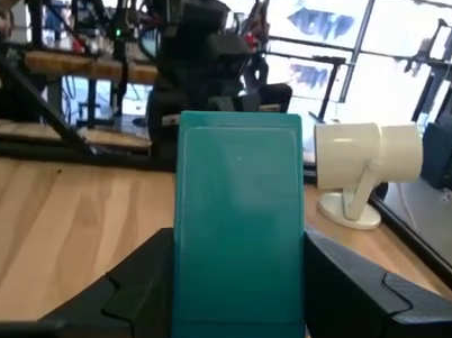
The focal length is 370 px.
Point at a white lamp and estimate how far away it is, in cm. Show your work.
Pixel: (369, 154)
Opposite edges: (368, 124), (368, 229)
Apparent span = 229 − 124 = 105 px
Physical span ≈ 16.6 cm
Depth = focal length × physical span / apparent span = 370 × 16.6 / 105 = 58.5 cm
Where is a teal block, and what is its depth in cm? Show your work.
Pixel: (238, 174)
Opposite edges: (174, 229), (303, 229)
Apparent span = 303 − 174 = 129 px
Physical span ≈ 3.4 cm
Depth = focal length × physical span / apparent span = 370 × 3.4 / 129 = 9.8 cm
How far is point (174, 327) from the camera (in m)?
0.094
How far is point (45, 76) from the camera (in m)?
1.530
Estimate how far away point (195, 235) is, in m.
0.098
